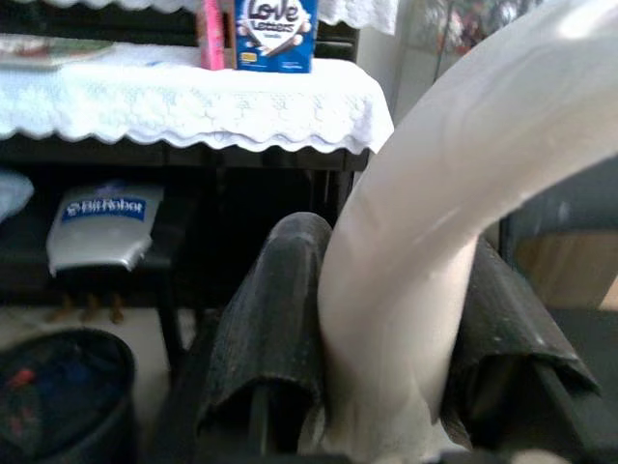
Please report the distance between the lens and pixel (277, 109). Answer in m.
0.63 metres
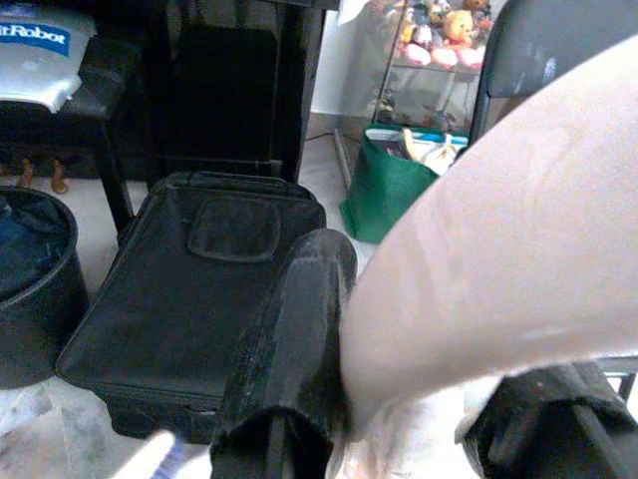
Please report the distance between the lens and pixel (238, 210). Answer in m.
0.83 metres
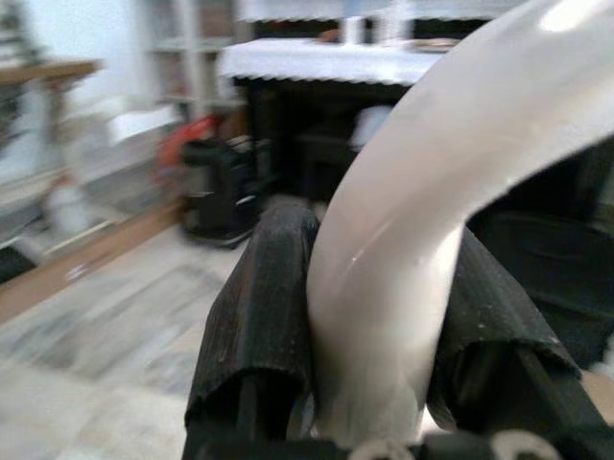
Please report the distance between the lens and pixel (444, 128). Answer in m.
0.07 metres
